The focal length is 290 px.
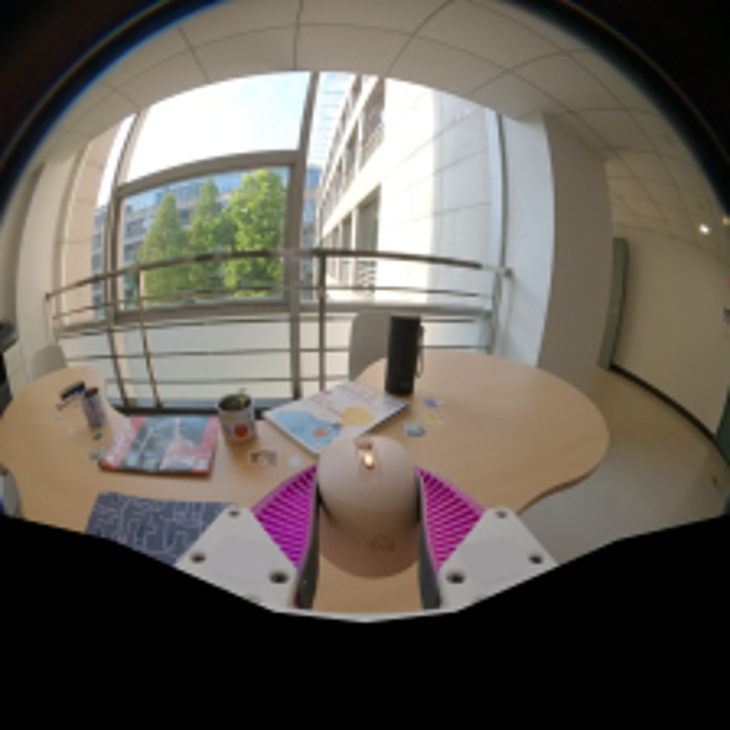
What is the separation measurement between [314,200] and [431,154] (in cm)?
226.4

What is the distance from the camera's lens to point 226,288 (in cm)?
169.2

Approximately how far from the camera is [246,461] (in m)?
0.475

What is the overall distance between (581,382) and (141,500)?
109.54 inches

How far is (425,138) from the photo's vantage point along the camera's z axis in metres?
2.852

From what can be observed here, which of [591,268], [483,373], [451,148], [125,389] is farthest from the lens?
[451,148]

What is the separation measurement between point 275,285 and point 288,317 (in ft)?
0.772

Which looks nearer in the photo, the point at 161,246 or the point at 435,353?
the point at 435,353

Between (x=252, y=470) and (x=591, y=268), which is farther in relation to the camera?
(x=591, y=268)

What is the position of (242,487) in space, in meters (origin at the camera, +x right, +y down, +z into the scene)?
(-0.204, 0.205, 0.412)

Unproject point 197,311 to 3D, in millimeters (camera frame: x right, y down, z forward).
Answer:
(-1157, -364, 1694)

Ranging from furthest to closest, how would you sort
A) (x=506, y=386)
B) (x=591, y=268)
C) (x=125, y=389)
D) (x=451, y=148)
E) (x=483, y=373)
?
(x=451, y=148), (x=125, y=389), (x=591, y=268), (x=483, y=373), (x=506, y=386)

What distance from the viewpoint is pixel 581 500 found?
123.0cm

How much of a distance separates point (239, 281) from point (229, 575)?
1.925m

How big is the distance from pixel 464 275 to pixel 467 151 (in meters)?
1.399

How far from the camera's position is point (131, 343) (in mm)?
1642

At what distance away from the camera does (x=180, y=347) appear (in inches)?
67.23

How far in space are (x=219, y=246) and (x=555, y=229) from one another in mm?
2237

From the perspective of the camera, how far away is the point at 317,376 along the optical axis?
1.982m

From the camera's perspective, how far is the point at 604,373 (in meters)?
3.820

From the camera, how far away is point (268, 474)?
45.1cm

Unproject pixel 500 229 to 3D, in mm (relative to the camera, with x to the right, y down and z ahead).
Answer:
(1076, -1072, 1911)

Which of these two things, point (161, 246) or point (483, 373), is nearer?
point (483, 373)
